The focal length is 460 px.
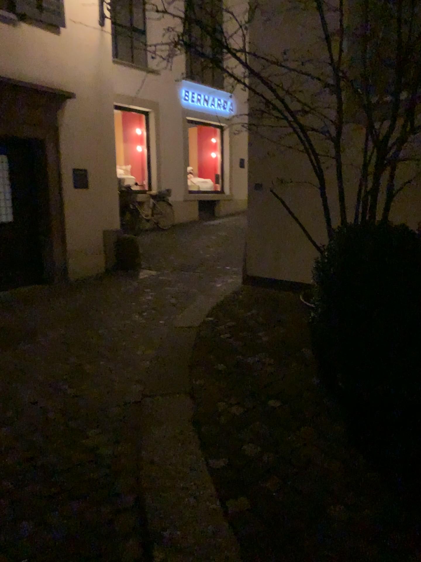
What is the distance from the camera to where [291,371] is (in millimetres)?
3006

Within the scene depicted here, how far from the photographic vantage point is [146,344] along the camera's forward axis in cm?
381

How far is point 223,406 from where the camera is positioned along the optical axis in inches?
101

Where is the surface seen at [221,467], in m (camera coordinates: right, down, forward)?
(0.05, 0.84, 2.02)

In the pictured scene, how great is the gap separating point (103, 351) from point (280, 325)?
4.90 ft

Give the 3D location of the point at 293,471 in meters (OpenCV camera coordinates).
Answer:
(0.36, 0.84, 1.97)

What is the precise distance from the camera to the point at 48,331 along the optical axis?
14.1ft

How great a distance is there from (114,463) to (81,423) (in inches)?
18.3

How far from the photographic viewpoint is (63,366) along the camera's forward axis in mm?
3445

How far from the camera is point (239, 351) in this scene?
3.37 meters

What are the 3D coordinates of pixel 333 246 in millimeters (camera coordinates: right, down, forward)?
(536, -125, 2004)

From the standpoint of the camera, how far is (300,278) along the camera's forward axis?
4957 millimetres

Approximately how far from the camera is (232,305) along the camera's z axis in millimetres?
4625

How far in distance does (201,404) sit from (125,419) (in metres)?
0.43

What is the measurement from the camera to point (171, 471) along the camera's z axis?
2020mm
